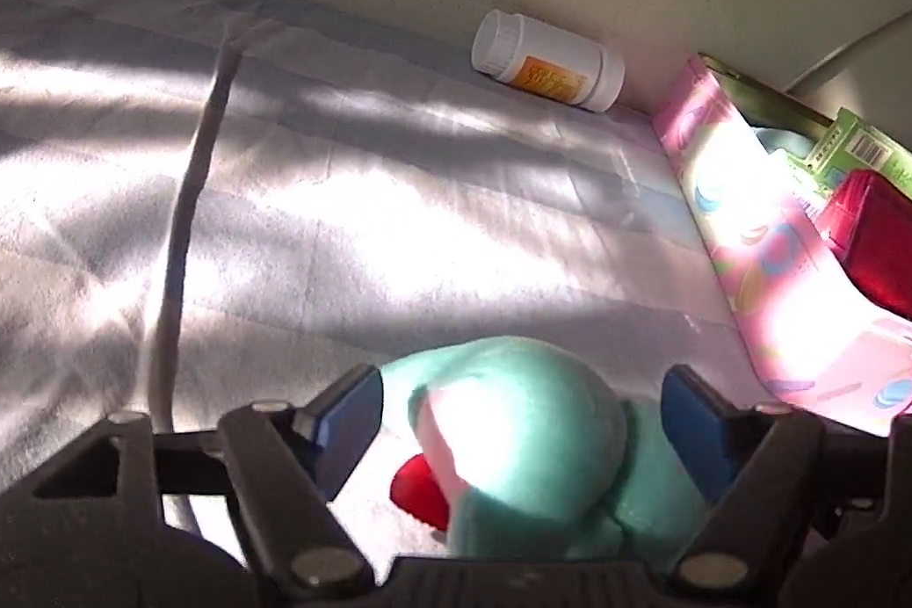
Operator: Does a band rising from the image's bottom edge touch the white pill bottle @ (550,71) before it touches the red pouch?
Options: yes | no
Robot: no
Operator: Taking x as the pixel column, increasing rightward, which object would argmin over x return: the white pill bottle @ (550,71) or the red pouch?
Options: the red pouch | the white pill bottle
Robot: the white pill bottle
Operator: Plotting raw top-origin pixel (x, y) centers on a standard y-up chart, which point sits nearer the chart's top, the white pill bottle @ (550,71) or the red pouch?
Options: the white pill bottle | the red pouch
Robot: the red pouch
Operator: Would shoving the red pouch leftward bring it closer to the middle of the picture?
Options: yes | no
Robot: yes
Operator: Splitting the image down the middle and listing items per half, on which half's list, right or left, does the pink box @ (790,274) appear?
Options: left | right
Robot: right
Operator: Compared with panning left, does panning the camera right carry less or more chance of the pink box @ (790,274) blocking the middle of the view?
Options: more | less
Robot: more
